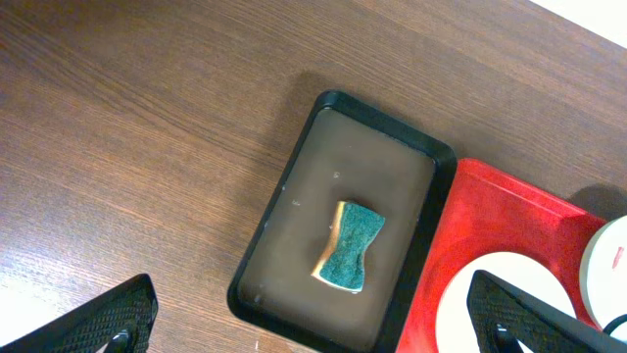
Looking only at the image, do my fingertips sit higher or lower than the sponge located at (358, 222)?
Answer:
Lower.
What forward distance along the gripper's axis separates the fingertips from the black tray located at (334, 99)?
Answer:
~12.7 in.
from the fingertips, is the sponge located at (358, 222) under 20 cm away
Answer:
No.
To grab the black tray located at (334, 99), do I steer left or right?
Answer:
Right.
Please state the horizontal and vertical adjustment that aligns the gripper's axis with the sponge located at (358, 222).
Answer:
Right: 2.0 in, then down: 5.3 in.
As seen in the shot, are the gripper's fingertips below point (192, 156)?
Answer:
Yes.
